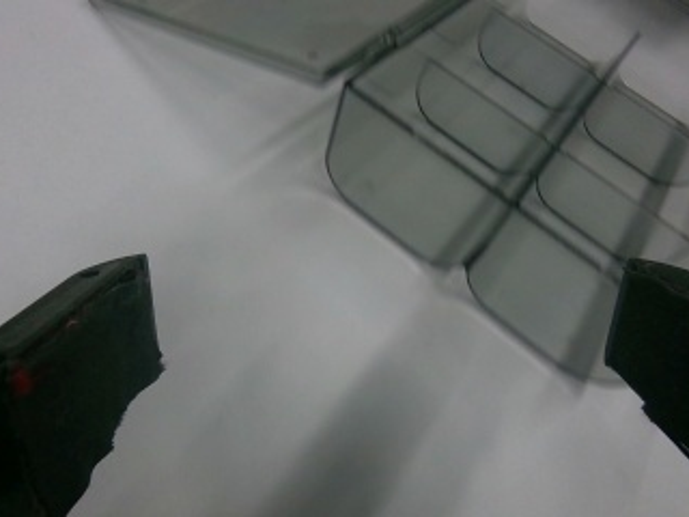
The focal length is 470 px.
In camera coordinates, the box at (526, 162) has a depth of 20cm.
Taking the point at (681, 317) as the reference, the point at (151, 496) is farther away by 4cm.
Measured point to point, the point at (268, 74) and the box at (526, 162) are 12cm apart.
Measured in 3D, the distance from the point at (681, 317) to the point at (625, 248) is 13cm.
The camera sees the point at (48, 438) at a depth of 6cm.
